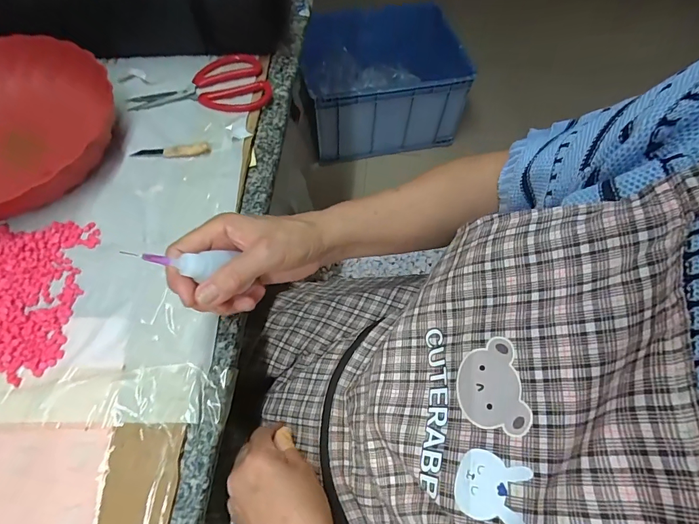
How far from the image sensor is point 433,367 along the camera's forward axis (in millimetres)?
242

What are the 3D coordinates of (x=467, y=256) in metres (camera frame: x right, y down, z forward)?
(0.079, -0.003, 0.252)

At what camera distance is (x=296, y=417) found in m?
0.385

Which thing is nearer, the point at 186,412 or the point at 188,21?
the point at 186,412

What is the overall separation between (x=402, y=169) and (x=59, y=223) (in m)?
1.318

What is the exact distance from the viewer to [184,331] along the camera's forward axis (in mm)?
343

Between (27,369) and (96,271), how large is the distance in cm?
9.8

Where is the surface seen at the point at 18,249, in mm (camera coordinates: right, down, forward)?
(-319, -11, 378)

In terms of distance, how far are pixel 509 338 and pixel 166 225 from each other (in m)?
0.353

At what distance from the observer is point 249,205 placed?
0.425 metres

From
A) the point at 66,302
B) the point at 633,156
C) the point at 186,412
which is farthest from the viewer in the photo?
the point at 66,302

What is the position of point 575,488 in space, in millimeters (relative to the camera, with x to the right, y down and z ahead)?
(97, 97, 155)

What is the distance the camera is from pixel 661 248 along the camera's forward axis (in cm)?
17.7

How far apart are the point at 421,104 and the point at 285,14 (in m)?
0.852

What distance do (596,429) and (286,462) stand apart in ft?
0.760

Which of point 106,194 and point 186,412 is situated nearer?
point 186,412

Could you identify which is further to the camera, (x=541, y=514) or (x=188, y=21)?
(x=188, y=21)

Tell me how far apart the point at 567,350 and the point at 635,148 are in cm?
12.5

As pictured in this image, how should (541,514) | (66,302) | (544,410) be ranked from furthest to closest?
(66,302), (544,410), (541,514)

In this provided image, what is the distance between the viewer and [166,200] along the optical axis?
0.420 meters

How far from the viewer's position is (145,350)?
33.5 centimetres

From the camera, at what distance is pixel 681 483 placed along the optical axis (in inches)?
5.11

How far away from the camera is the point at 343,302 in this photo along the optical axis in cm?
43.1
